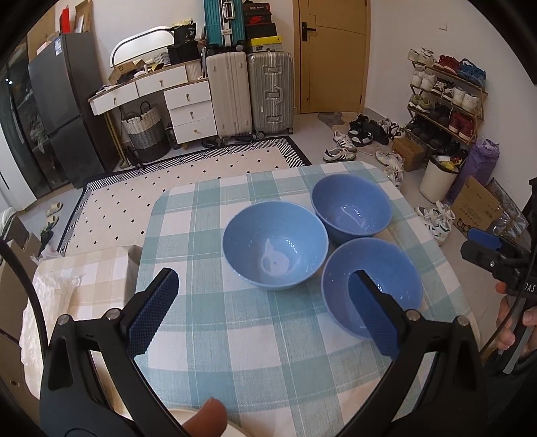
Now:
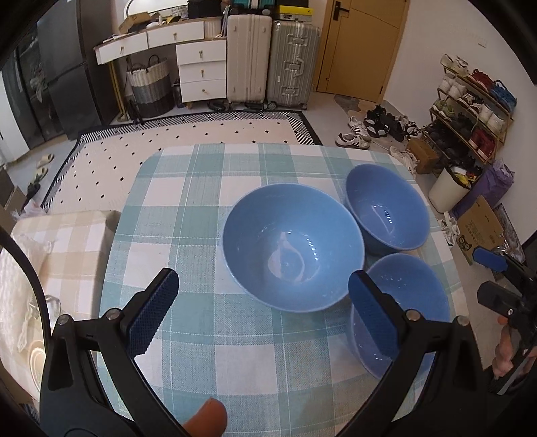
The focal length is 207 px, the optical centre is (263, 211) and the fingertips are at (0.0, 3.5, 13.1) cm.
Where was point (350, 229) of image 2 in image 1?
[318, 228]
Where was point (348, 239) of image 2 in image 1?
[318, 236]
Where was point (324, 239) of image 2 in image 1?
[300, 238]
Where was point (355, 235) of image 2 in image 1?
[322, 232]
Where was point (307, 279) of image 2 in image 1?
[292, 268]
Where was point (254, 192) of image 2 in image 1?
[242, 211]
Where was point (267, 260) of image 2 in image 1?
[260, 260]
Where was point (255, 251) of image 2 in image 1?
[251, 255]
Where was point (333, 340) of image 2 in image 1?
[322, 316]
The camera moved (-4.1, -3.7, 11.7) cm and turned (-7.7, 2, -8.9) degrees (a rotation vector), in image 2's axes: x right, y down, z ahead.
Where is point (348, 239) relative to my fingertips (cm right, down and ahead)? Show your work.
In image 1: (318, 236)
Lens distortion: too large to triangulate
Estimated depth ≈ 30.6 cm
Right of the camera ≈ 13.5 cm
Down from the camera ≈ 4.5 cm
Offset = (right, down, depth) − fingertips = (13.5, 4.5, 30.6) − (0.0, 3.5, 13.1) = (13.5, 1.0, 17.5) cm
Between the fingers? no
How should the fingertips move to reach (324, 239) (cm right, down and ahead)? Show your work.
In image 1: (300, 238)
Lens distortion: small
Without the rotation = (300, 238) rotated by (7.7, -2, 8.9) degrees = (290, 215)
Parallax in x = 290 − 324 = -34 px
Pixels from centre = 290 − 263 = 27 px
Depth = (focal length × move right − pixels from centre × move ahead) / parallax = (207 × (-4.1) − 27 × 11.7) / (-34) = (-848.7 − 315.9) / (-34) = -1164.6 / (-34) = 34.3 cm
Right of the camera ≈ 10.5 cm
Down from the camera ≈ 4.7 cm
Offset = (right, down, depth) − fingertips = (10.5, 4.7, 34.3) − (0.0, 3.5, 13.1) = (10.5, 1.2, 21.2) cm
Between the fingers? no
